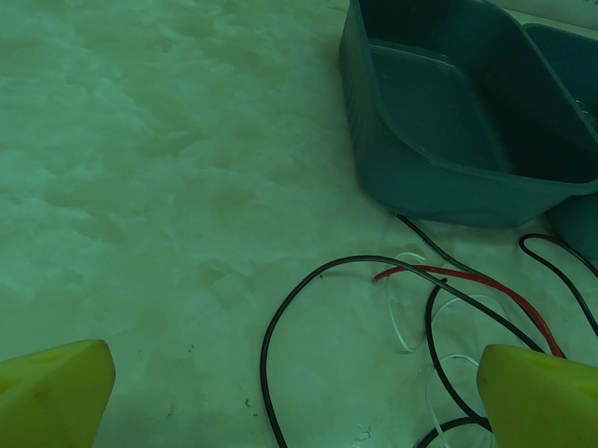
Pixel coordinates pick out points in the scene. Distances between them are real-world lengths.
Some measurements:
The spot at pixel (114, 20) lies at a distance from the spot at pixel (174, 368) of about 0.286 m.
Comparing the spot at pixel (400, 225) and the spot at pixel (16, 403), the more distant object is the spot at pixel (400, 225).
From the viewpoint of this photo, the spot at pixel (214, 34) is 0.324 m away.
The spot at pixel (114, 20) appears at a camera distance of 0.300 m.
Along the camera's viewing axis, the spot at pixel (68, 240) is 0.189 m out.
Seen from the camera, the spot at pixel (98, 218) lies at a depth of 0.200 m.
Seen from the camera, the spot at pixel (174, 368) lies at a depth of 0.169 m.
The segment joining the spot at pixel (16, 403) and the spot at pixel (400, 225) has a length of 0.227 m.
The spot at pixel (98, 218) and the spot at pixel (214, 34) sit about 0.211 m from each other.
